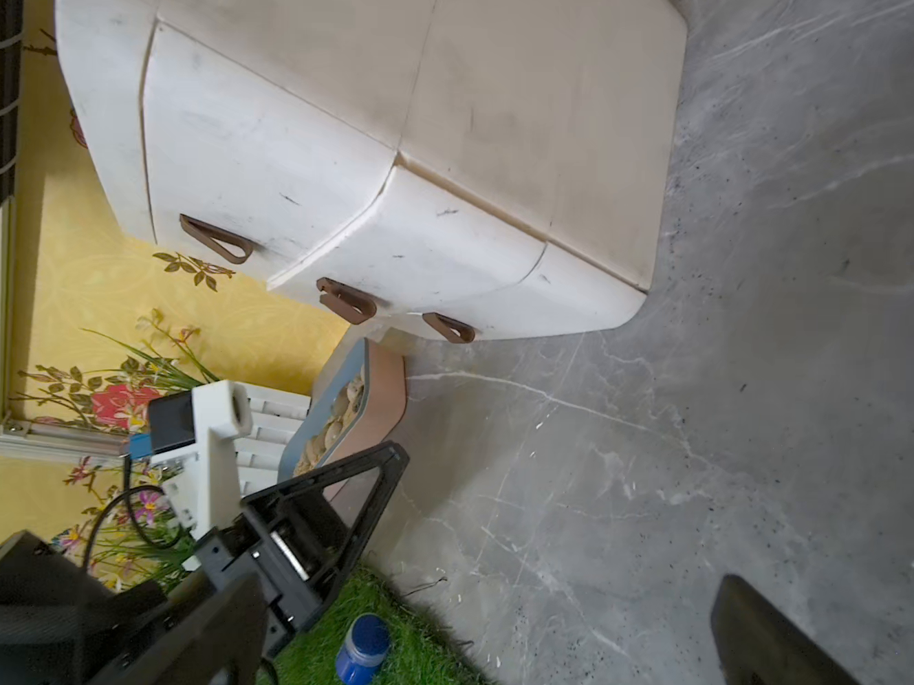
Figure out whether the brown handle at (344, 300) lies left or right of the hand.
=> left
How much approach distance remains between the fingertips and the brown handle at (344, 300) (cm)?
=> 22.5 cm
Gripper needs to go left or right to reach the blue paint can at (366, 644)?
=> left
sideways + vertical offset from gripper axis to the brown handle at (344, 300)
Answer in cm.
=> left: 9.3 cm, then down: 3.4 cm
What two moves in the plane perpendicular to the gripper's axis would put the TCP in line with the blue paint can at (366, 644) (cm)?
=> left: 8.3 cm, then down: 25.0 cm
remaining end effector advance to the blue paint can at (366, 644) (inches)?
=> 5.6 in
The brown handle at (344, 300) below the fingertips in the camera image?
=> no
